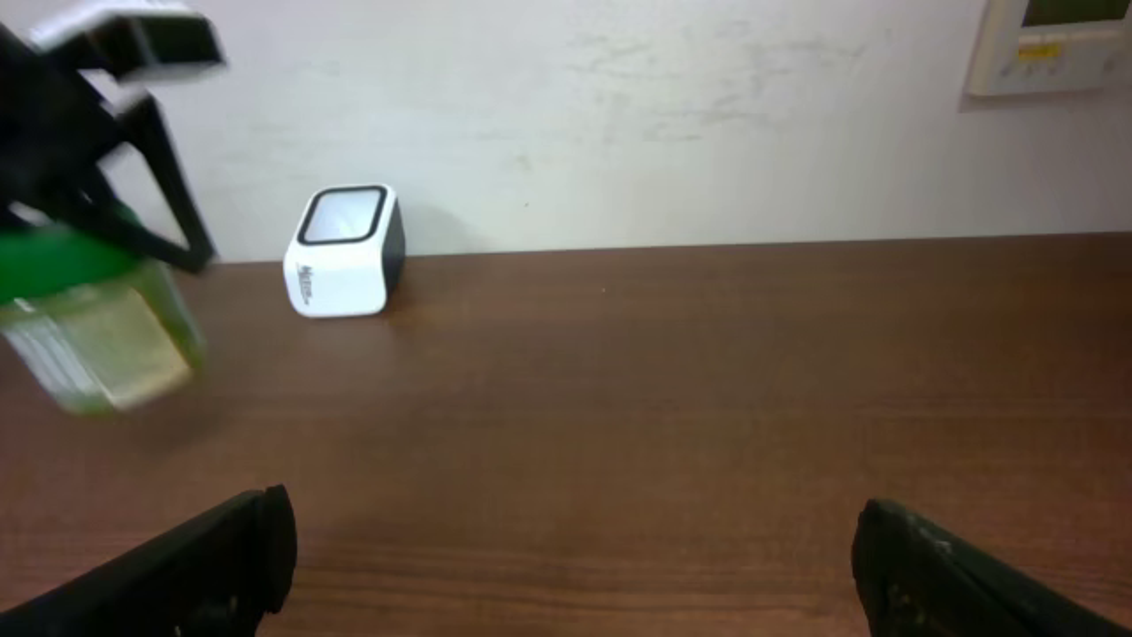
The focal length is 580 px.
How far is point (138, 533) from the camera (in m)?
0.324
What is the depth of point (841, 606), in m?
0.257
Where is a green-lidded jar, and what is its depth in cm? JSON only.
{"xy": [99, 330], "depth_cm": 26.0}
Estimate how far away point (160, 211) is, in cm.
65.4
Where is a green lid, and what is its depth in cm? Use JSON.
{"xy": [57, 259], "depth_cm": 24.7}
